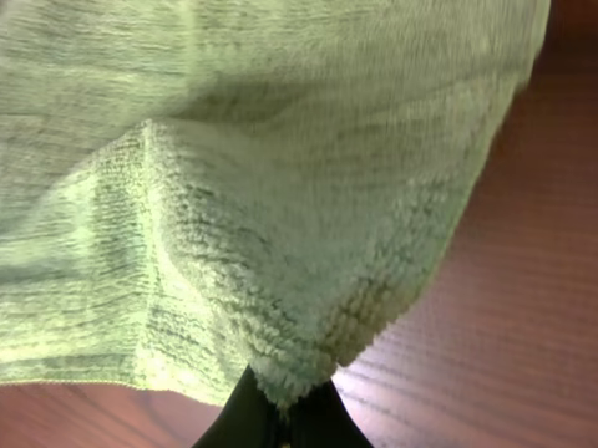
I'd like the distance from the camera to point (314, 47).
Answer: Approximately 7.1 in
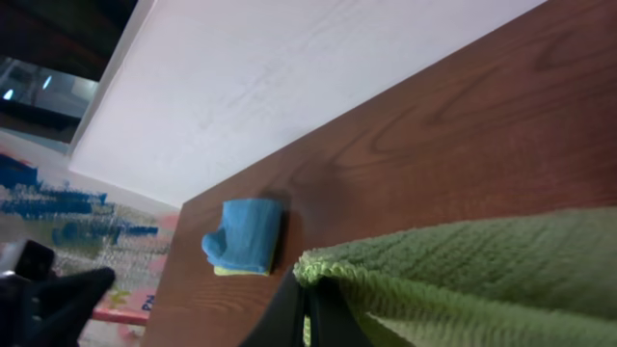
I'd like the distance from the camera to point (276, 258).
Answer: Approximately 23.0 in
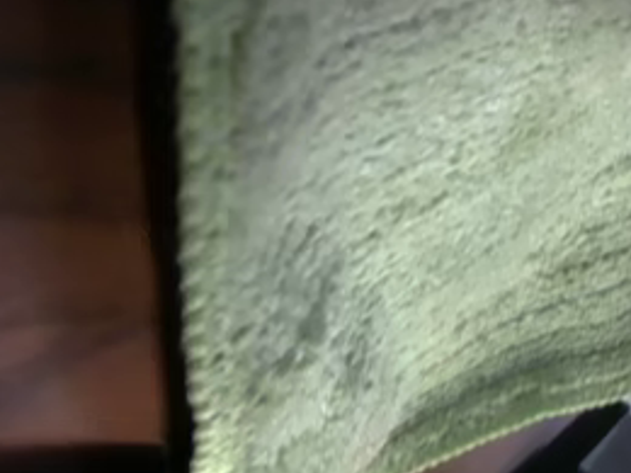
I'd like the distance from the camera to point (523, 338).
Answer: Approximately 5.9 in
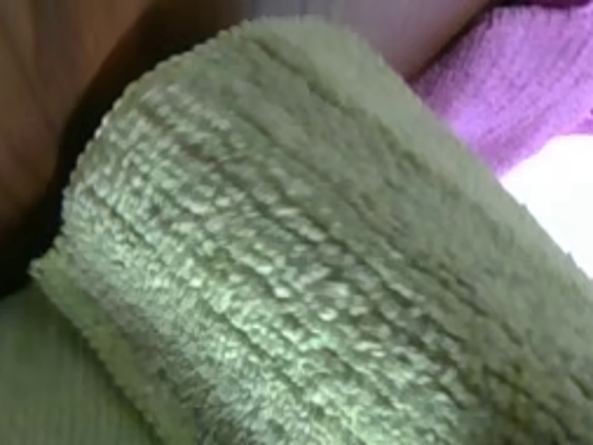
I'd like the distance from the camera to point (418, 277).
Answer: Approximately 4.1 in
